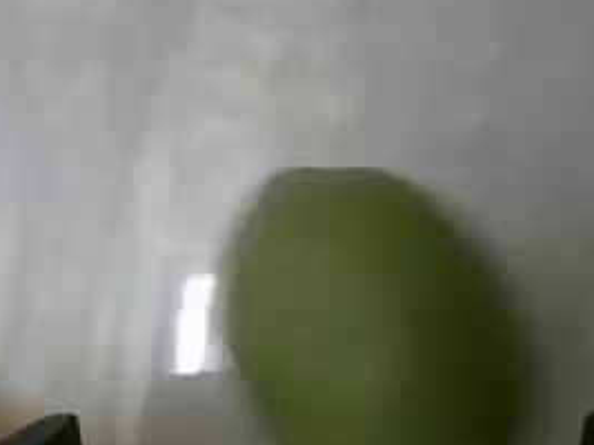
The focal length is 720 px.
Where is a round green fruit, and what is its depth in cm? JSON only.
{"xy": [374, 343], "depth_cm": 11.0}
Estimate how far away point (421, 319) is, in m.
0.110
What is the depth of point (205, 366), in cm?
14.6
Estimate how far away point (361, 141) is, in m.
0.143
